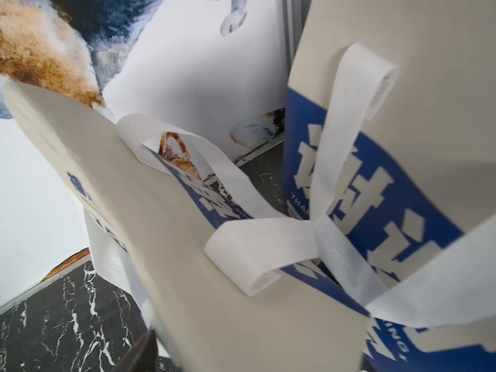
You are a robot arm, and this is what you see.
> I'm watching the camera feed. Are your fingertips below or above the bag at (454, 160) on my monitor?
Below.
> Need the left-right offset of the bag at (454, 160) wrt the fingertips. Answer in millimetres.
Right by 91mm.
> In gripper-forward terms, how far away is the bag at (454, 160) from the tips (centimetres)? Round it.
3cm.
